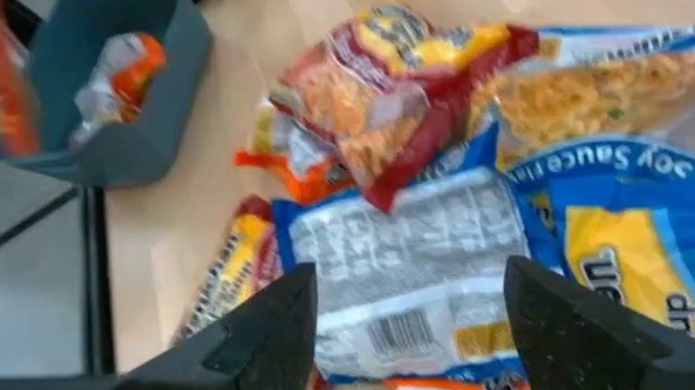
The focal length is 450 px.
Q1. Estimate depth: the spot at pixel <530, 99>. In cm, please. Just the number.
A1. 19.6

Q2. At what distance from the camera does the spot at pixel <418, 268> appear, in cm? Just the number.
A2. 21.0

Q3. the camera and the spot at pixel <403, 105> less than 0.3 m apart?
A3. Yes.

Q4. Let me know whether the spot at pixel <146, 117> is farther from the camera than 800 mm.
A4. No.

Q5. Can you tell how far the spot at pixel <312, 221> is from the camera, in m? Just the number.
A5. 0.244

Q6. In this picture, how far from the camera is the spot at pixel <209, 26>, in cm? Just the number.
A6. 46.2

